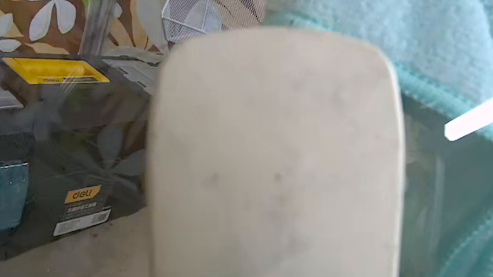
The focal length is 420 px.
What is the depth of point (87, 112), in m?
0.515
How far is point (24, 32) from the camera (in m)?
0.692
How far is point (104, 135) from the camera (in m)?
0.535
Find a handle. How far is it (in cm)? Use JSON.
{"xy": [274, 206], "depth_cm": 6.2}
